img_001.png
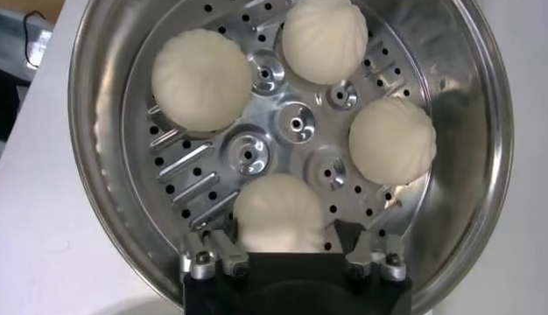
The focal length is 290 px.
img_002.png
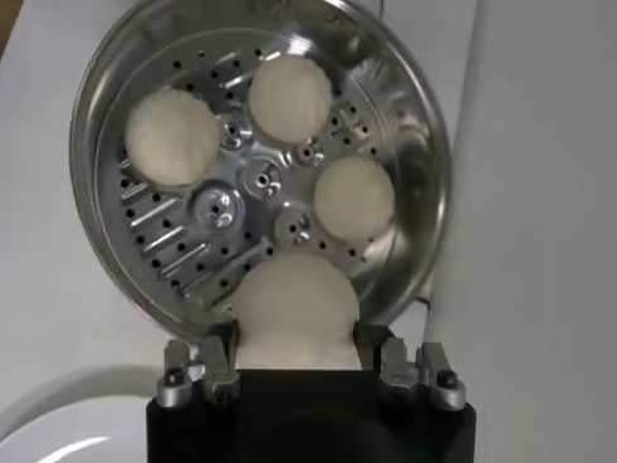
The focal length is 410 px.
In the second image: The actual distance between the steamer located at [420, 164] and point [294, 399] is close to 27.2cm.
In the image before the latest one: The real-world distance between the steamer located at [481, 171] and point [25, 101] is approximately 47.5cm.
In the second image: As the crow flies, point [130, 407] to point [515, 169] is 54.1cm.
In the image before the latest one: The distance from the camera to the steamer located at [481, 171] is 21.5cm.
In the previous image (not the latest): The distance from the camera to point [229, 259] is 14.6cm.
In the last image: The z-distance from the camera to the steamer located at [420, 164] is 37.1cm.
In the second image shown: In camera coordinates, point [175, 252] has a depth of 33.2cm.
